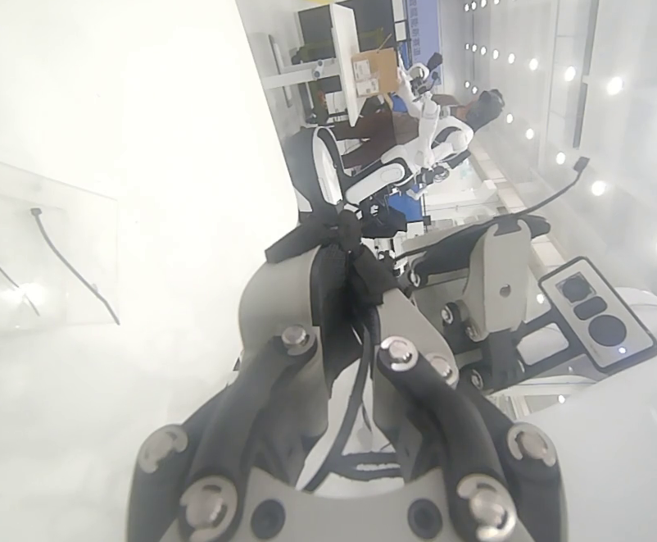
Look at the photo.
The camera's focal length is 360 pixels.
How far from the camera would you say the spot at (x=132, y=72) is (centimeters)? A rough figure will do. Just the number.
37
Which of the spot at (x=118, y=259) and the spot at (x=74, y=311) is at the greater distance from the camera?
spot at (x=118, y=259)
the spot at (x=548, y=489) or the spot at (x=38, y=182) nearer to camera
spot at (x=548, y=489)
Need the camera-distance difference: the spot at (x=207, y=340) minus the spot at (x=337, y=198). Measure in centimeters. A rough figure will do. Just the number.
-202
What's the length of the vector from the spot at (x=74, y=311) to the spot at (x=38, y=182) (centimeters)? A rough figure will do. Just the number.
10
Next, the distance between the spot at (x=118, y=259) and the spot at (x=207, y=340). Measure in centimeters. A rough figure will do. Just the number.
15
